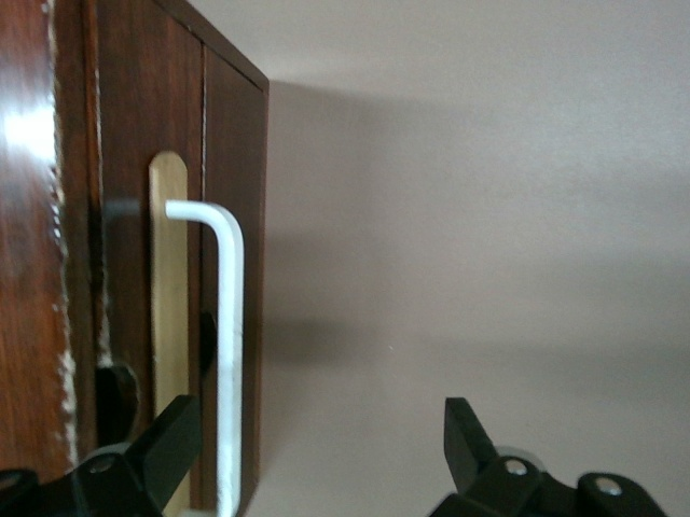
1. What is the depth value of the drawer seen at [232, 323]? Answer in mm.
183
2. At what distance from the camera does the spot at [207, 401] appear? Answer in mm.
230
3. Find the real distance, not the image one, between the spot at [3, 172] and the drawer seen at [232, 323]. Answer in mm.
96
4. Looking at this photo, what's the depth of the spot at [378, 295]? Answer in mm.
333
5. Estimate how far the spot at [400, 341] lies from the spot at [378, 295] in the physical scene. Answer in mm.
42
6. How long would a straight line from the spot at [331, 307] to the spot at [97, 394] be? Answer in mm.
205
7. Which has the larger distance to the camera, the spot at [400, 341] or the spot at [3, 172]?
spot at [400, 341]
